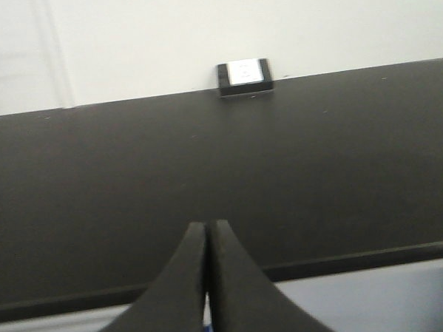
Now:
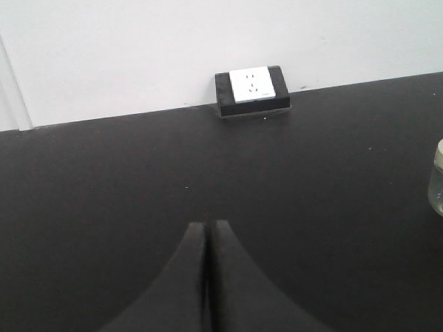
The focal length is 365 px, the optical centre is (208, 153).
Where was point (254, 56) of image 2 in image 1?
[246, 51]
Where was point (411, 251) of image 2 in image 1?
[337, 159]
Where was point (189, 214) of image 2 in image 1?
[196, 148]
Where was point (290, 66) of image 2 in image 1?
[275, 58]
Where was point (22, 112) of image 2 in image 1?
[67, 94]
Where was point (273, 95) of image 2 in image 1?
[261, 79]
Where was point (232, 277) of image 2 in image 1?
on the gripper
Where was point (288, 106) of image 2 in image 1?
[272, 88]
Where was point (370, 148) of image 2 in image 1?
[327, 111]
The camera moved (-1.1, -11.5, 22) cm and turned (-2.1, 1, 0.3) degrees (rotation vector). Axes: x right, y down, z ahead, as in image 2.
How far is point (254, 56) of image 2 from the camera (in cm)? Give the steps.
In image 1: (246, 51)
Lens distortion: small
Corrected for the turn = (246, 51) rotated by (2.1, -1, -0.3) degrees = (239, 36)
Shift in y = 36 - 56 = -20 px
Pixels from centre = 36 - 153 = -117 px
Depth = (focal length × move down - pixels from centre × move ahead) / shift = (365 × (-11.5) - (-117) × 22) / (-20) = (-4197.5 - (-2574)) / (-20) = -1623.5 / (-20) = 81.2 cm
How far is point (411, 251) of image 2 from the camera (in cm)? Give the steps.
In image 1: (337, 159)
Lens distortion: small
Corrected for the turn = (337, 159) rotated by (2.1, -1, -0.3) degrees = (330, 145)
Shift in y = 145 - 251 = -106 px
Pixels from centre = 145 - 153 = -8 px
Depth = (focal length × move down - pixels from centre × move ahead) / shift = (365 × (-11.5) - (-8) × 22) / (-106) = (-4197.5 - (-176)) / (-106) = -4021.5 / (-106) = 37.9 cm
